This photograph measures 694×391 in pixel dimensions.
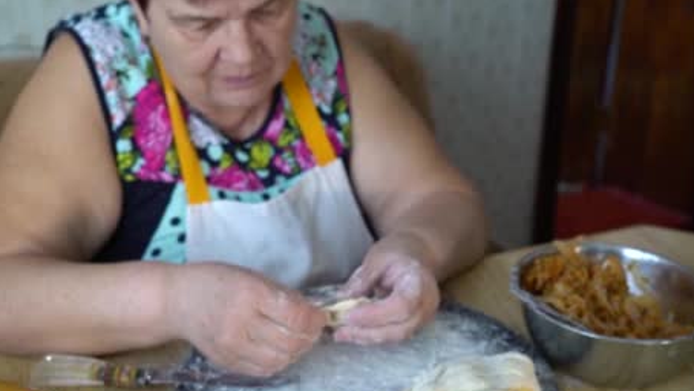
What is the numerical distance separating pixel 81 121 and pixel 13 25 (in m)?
0.67

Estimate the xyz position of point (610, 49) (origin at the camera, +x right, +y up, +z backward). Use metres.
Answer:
(1.16, 0.64, -3.26)

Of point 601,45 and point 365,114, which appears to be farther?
point 601,45

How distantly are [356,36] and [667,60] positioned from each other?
1862mm

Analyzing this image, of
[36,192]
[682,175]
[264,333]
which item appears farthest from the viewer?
[682,175]

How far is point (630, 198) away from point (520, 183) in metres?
1.10

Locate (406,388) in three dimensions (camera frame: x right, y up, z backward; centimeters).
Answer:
(7, -23, -88)

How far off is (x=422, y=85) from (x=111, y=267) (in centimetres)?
103

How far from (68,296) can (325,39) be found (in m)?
0.69

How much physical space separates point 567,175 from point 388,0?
1766 millimetres

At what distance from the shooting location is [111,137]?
45.2 inches

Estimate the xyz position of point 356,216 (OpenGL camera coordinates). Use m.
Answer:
(0.02, -0.04, -1.31)

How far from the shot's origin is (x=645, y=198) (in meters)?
3.37

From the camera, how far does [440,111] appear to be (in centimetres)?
232

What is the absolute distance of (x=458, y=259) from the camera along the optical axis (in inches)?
45.1

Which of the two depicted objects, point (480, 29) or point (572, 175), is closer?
point (480, 29)

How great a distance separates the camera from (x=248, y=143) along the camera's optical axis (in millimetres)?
1265

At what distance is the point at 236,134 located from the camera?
50.2 inches

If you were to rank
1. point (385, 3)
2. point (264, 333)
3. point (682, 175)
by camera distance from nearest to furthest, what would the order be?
point (264, 333) → point (385, 3) → point (682, 175)

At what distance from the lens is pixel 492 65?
2.35 m

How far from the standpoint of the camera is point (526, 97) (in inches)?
96.7

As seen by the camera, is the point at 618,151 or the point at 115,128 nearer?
the point at 115,128

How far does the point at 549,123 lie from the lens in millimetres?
2516
